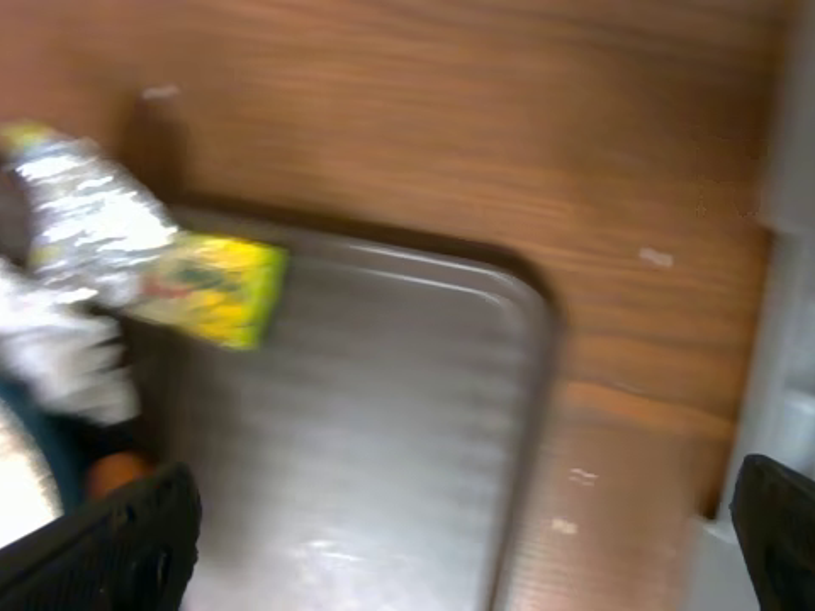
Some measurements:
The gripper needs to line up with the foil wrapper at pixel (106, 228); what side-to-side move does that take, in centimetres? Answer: Left 18.4 centimetres
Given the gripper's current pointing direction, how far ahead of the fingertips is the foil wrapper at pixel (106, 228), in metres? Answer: About 0.204 metres
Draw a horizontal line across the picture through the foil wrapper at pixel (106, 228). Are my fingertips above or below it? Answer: Below
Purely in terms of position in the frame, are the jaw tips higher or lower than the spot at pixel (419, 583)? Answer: Higher
